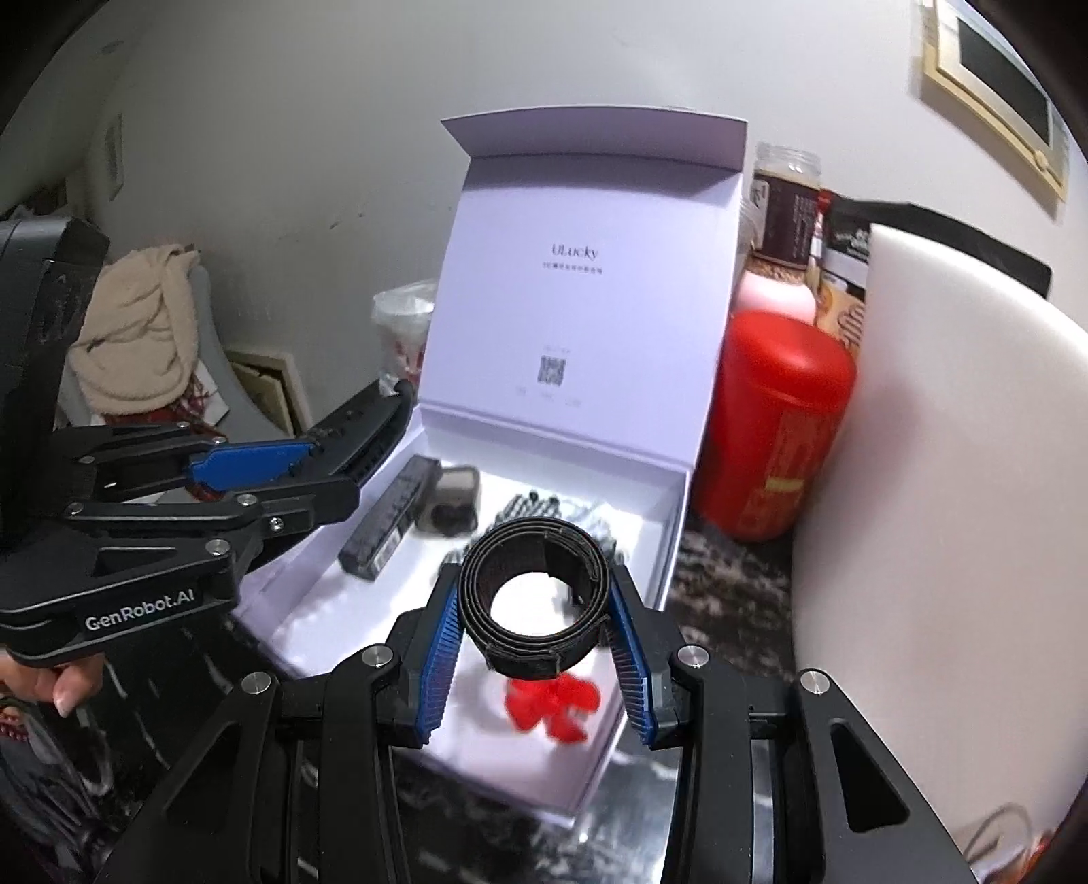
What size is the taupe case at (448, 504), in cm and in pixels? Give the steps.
Physical span ~ 5.3 cm
Opposite edges: (445, 536), (452, 467)
Apparent span = sqrt((452 - 445)**2 + (536 - 467)**2) = 69 px
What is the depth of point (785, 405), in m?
0.215
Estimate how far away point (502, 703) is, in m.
0.203
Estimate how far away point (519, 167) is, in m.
0.275
